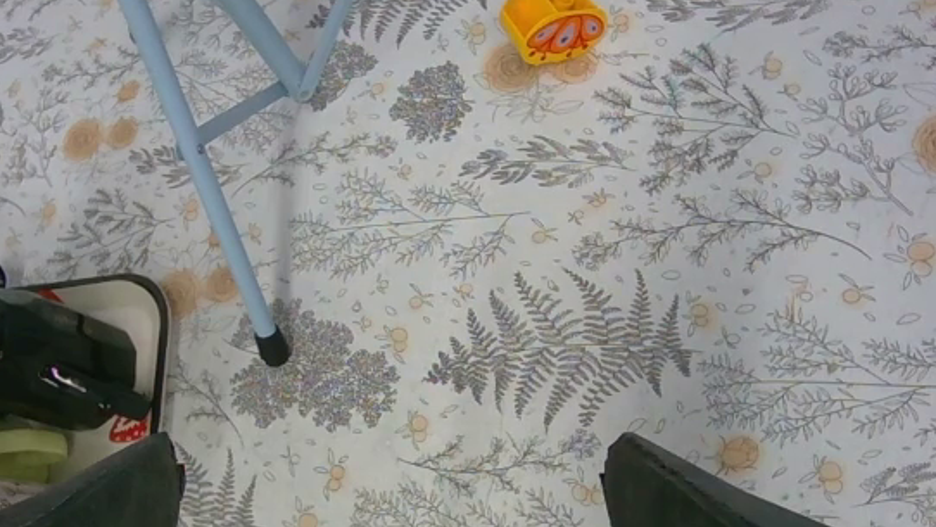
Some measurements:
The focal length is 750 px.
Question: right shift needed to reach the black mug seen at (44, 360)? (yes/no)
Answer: no

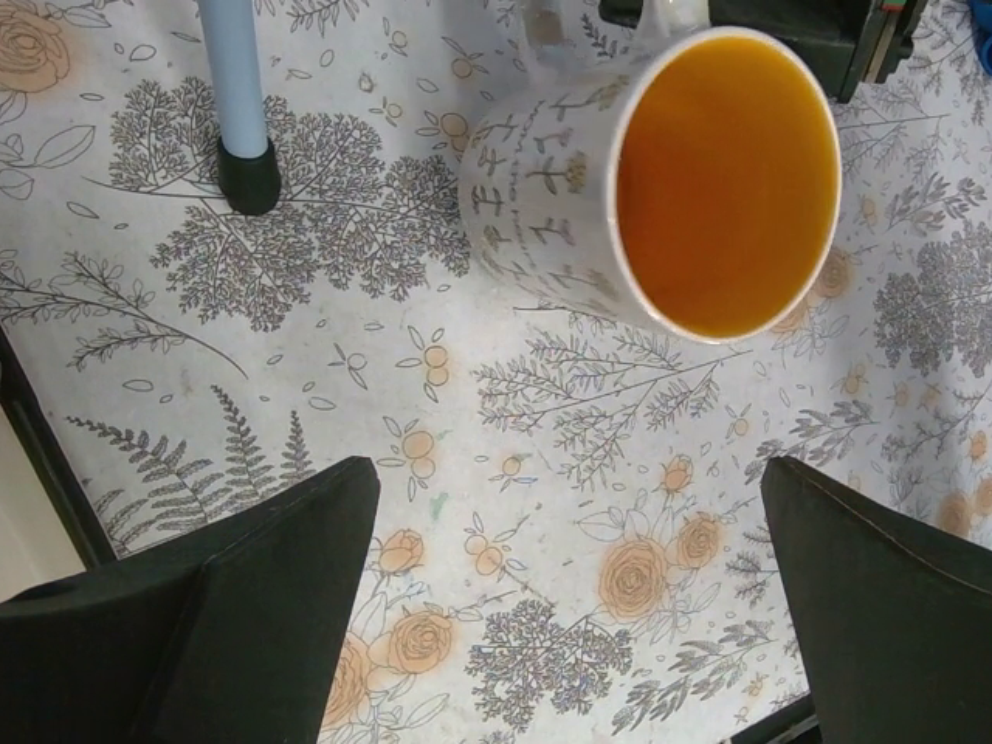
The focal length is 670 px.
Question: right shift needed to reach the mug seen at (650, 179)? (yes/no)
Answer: yes

